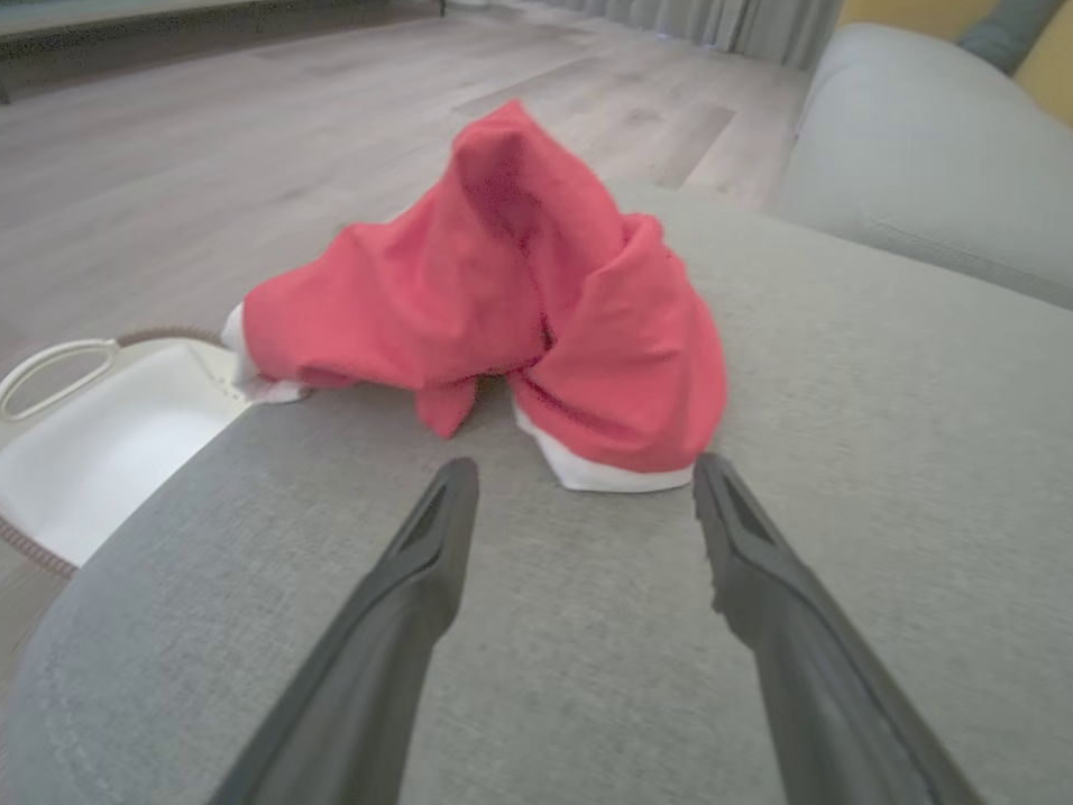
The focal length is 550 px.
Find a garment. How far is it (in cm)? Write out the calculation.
Position in the image: (520, 284)
Endpoints: (456, 429), (559, 146)
Span in pixels = sqrt((559 - 456)^2 + (429 - 146)^2) = 301 px
True span ≈ 10.2 cm
Depth = focal length * true span / span in pixels = 550 * 10.2 / 301 = 18.6 cm
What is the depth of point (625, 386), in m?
0.18
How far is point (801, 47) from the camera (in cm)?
306.8
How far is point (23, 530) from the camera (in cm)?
39.6
